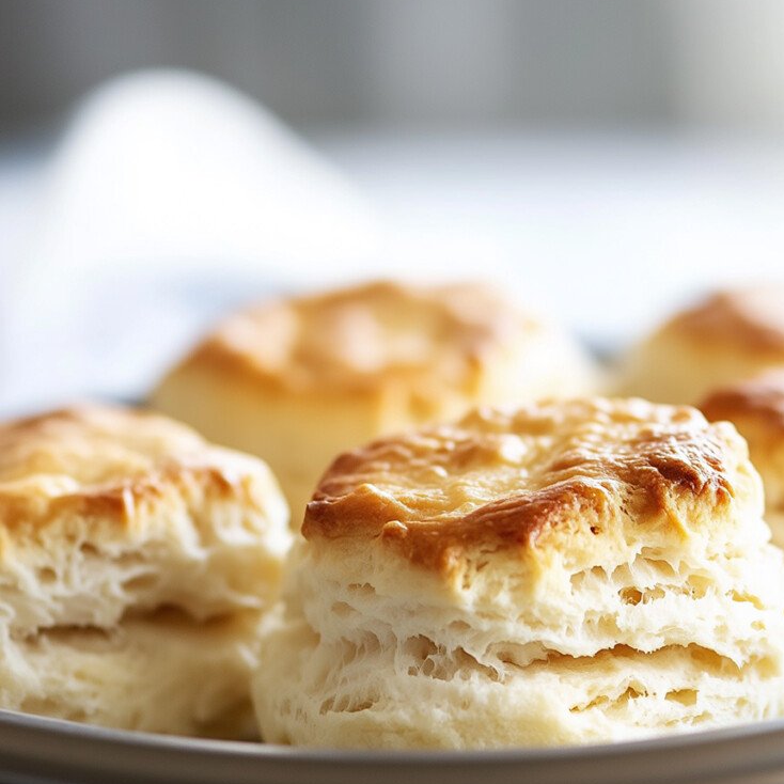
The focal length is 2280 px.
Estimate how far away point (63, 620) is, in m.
0.305
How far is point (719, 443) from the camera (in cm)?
29.7
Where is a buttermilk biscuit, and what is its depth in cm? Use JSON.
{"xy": [535, 586], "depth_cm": 27.3}
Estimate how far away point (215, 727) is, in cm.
31.6
